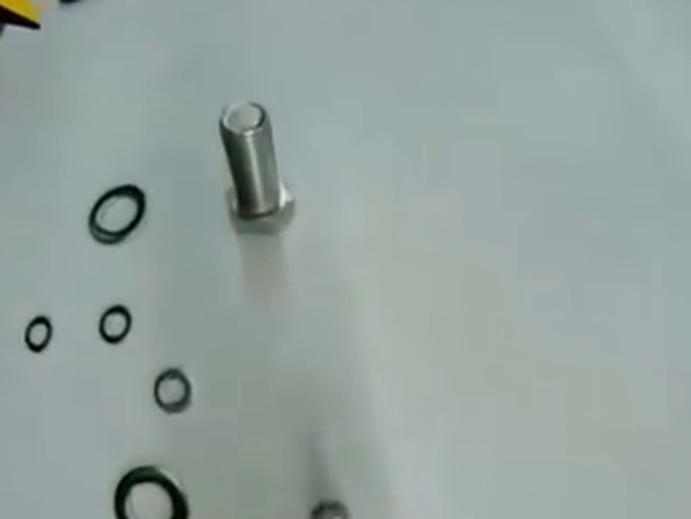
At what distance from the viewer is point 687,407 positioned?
0.184 meters

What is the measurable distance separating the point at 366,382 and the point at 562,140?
20.1 cm

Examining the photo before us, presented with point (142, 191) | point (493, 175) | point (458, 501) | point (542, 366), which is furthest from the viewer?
point (493, 175)

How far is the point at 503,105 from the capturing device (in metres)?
0.258

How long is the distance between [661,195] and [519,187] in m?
0.125

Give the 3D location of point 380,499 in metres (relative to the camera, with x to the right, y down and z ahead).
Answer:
(0.015, 0.096, 0.157)

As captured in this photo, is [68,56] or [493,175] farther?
[68,56]

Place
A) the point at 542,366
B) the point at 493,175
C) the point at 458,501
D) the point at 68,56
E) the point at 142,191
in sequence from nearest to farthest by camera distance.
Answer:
the point at 458,501, the point at 542,366, the point at 142,191, the point at 493,175, the point at 68,56

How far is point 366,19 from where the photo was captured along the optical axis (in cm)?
28.6

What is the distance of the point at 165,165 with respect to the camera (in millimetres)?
219

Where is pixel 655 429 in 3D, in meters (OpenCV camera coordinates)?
(0.169, 0.080, 0.177)

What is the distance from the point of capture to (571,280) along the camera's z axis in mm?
208

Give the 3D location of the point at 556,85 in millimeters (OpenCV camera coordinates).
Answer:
(153, -135, 277)

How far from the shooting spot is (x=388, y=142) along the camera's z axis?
234 millimetres

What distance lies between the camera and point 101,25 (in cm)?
28.1

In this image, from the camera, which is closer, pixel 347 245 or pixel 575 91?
pixel 347 245

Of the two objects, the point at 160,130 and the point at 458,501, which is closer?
the point at 458,501

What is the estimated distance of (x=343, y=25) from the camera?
0.280 m

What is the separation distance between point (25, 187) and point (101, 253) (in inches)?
3.35

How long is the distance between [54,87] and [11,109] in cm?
3.9

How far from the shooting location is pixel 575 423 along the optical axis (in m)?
0.176

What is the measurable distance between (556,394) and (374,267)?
0.106 m

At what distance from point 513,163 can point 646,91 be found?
21.0 centimetres
